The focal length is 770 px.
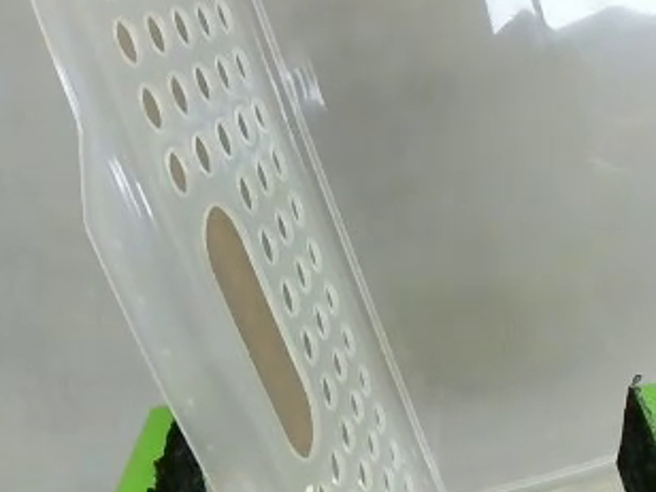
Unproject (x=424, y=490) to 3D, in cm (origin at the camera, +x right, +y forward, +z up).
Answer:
(2.7, 21.7, -7.2)

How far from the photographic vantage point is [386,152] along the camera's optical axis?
0.187 meters

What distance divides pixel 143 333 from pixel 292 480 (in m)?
0.043

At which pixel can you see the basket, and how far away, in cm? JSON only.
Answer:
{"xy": [133, 194], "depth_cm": 12.3}

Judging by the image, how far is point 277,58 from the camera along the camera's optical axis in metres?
0.183

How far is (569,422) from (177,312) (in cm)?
12.7

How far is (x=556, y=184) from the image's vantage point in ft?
0.603

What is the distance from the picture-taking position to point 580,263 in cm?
19.0

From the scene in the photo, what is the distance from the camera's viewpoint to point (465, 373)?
0.205 m

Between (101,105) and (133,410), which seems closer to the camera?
(101,105)

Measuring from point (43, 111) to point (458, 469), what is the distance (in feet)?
3.368

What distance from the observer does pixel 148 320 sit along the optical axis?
0.420 feet

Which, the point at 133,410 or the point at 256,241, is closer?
the point at 256,241

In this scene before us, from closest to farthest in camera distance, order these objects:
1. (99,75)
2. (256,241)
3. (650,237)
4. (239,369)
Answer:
1. (99,75)
2. (239,369)
3. (256,241)
4. (650,237)

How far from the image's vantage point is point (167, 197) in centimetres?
12.8

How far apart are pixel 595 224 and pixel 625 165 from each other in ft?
0.056

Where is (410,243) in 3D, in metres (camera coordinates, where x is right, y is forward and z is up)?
(0.021, 0.195, 0.000)

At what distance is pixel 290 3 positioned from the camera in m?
0.177
